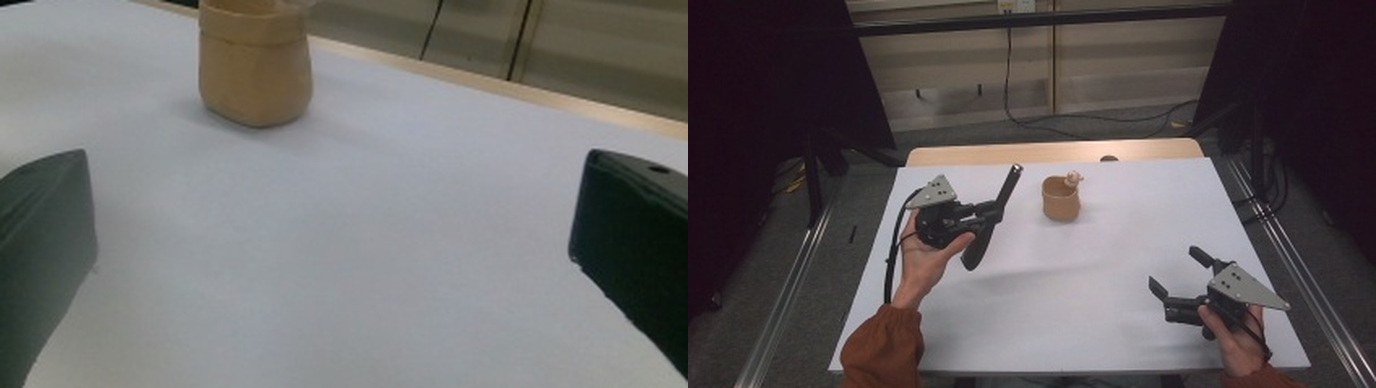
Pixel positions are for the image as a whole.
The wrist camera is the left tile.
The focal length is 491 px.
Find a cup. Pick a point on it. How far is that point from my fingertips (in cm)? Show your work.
Where the fingertips would meet: pixel (326, 170), depth ≈ 11.2 cm
Cup: pixel (254, 59), depth ≈ 32.1 cm
Forward = object depth − fingertip depth = 32.1 − 11.2 = 20.9 cm
Right of the fingertips ≈ -3.1 cm
Down from the fingertips ≈ -5.7 cm
Straight-line distance = √(forward² + right² + down²) = √(20.9² + (-3.1)² + (-5.7)²) = 21.9 cm
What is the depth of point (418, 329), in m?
0.196
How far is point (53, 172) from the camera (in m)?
0.076
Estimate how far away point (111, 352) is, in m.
0.180
